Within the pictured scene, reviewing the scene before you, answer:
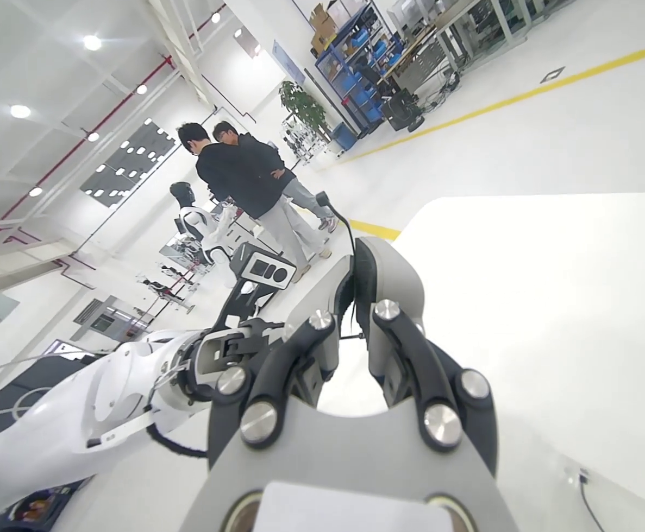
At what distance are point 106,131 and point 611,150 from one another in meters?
7.841

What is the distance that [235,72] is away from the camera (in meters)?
5.598

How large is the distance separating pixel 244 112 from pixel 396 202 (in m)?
5.488

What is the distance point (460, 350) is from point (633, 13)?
283.8 centimetres

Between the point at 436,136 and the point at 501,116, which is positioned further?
the point at 436,136

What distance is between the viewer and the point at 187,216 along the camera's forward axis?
2527 millimetres

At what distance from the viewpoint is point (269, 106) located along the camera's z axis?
5794 millimetres

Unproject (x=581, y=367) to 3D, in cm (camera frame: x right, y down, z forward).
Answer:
(23.6, 9.2, 19.6)

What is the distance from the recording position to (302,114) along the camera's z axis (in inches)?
194.36

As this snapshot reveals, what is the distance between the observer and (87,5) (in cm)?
402.2

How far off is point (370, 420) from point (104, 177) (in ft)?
24.502

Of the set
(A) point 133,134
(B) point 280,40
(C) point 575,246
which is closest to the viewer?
(C) point 575,246

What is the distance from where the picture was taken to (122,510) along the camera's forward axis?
8.019 ft

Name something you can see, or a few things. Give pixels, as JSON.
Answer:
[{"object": "zip tie", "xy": [324, 198]}]

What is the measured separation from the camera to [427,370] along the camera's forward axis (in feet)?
0.221

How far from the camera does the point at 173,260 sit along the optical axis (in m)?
5.709

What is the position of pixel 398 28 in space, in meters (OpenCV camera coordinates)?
(1.049, -3.288, 3.029)

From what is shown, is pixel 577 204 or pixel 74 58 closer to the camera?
pixel 577 204
